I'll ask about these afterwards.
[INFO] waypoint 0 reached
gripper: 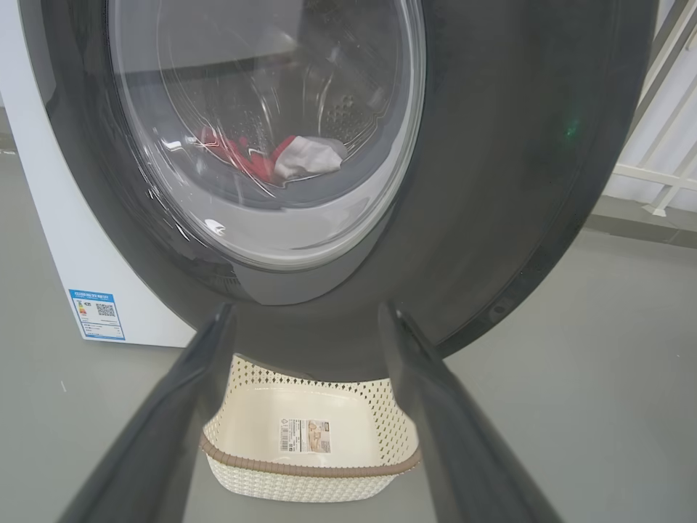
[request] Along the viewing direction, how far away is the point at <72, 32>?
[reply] The camera is 30.4 cm from the point at <72, 32>.
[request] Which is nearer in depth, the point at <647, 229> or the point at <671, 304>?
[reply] The point at <671, 304> is closer to the camera.
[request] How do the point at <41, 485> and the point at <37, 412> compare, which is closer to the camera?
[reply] It's the point at <41, 485>.
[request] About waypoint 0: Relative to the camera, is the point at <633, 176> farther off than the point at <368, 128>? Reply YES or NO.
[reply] YES
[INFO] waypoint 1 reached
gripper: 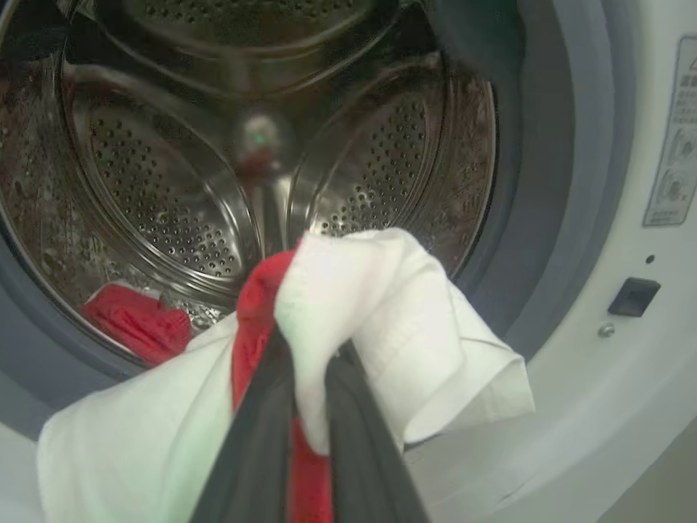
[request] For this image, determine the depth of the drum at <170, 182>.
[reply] It's roughly 48.9 cm from the lens.
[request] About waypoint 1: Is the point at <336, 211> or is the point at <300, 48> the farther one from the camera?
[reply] It would be the point at <336, 211>.
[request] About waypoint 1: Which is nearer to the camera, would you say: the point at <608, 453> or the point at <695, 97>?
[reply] That would be the point at <695, 97>.
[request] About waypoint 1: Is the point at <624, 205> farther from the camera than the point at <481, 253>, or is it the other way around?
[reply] That's the point at <481, 253>.
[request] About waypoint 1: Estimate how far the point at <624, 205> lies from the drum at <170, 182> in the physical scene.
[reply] Best guess: 50.2 cm.
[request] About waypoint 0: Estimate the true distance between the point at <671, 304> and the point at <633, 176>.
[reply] Close to 69.1 cm.
